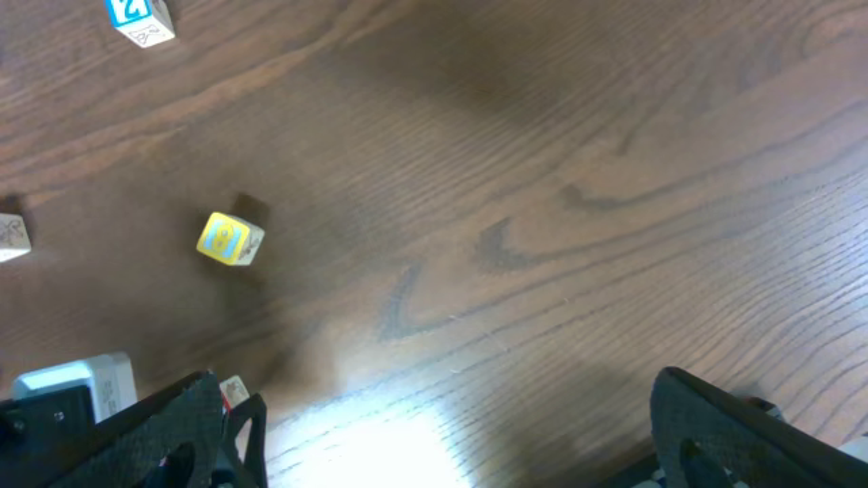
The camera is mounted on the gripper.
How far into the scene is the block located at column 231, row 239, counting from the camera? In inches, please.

12.1

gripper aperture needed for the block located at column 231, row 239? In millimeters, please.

38

